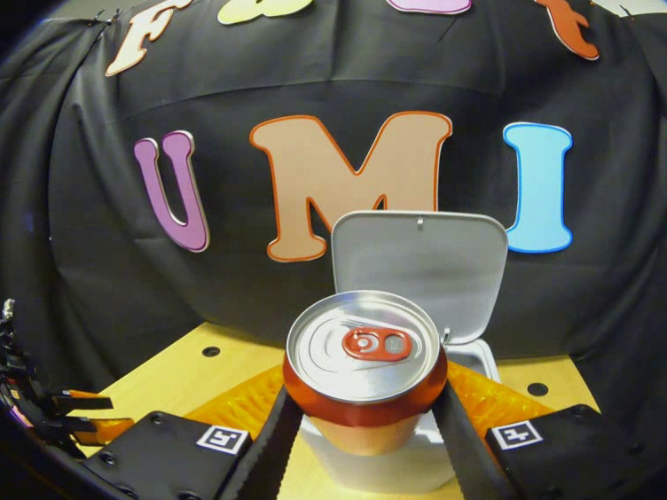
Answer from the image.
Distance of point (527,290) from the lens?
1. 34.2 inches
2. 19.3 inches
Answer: 2. 19.3 inches
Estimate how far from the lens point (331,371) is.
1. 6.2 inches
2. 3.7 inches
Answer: 2. 3.7 inches
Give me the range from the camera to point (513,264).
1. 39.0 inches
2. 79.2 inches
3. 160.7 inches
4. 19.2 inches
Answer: 4. 19.2 inches
